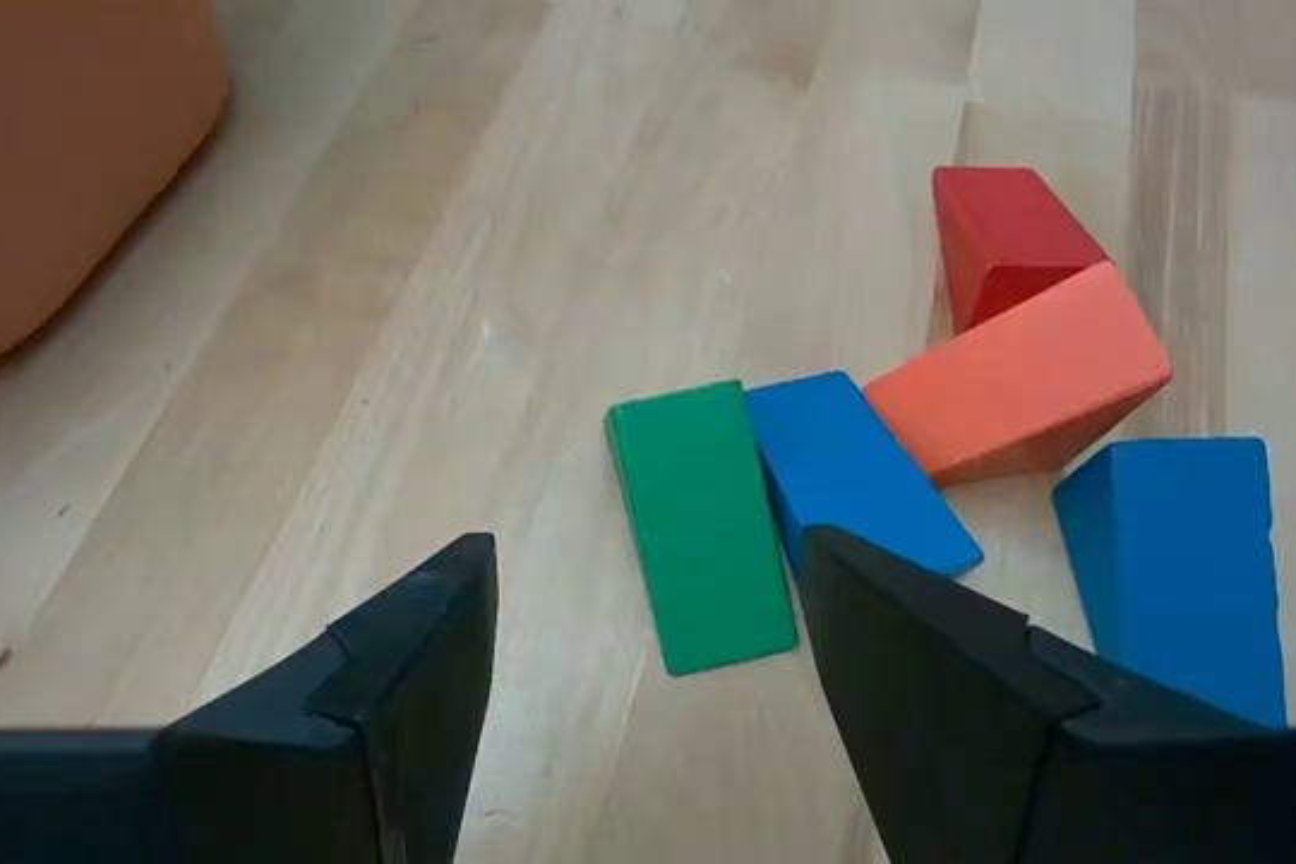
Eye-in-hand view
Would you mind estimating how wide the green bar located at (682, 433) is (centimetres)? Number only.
3.0
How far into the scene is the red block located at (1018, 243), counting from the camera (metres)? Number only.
0.188
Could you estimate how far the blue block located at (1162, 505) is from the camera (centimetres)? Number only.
15.8
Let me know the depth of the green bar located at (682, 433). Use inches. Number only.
6.8
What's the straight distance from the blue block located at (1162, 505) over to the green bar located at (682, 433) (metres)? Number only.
0.099
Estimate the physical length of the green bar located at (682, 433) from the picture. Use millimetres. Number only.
60
